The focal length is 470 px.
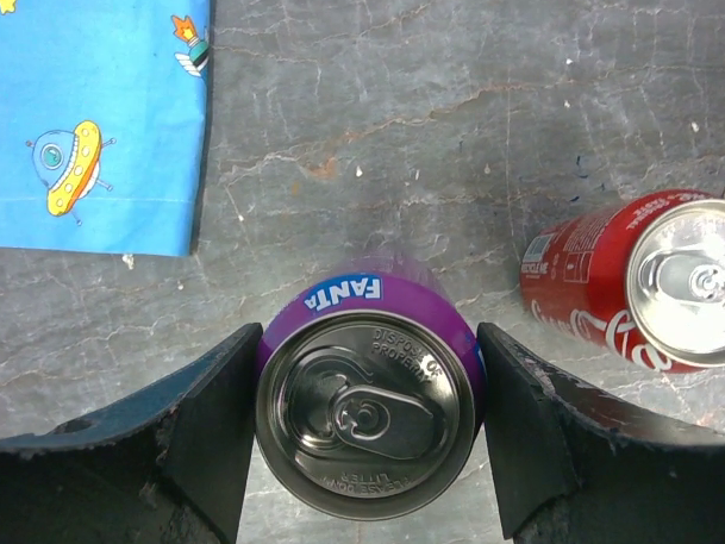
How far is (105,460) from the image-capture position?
5.9cm

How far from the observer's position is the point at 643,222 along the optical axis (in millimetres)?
150

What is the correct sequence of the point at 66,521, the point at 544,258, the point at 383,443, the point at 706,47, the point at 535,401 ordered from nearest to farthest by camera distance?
the point at 66,521 → the point at 535,401 → the point at 383,443 → the point at 544,258 → the point at 706,47

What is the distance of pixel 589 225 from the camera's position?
0.176m

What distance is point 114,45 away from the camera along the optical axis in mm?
262

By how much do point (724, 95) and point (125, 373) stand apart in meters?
0.376

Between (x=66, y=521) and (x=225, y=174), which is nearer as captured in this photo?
(x=66, y=521)

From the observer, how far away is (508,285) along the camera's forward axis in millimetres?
260

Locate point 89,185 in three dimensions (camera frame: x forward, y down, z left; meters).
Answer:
(0.265, -0.049, 0.154)

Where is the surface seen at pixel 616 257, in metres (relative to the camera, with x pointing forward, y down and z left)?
(0.151, -0.005, -0.084)

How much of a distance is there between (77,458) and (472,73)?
26.3 cm

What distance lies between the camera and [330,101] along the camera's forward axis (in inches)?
10.44

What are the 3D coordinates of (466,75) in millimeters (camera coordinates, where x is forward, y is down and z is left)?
(260, -111, -59)

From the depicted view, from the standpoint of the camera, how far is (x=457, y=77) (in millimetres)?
260

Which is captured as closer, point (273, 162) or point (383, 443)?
point (383, 443)

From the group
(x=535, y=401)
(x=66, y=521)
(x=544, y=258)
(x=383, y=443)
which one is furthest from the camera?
(x=544, y=258)

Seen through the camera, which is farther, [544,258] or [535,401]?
[544,258]

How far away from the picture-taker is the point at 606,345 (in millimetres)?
166

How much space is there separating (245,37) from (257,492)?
0.861 ft

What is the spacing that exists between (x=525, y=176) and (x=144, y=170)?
0.213m

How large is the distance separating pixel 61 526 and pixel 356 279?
8.0 centimetres

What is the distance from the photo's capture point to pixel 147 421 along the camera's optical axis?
7.6cm

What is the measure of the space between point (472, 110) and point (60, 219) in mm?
243
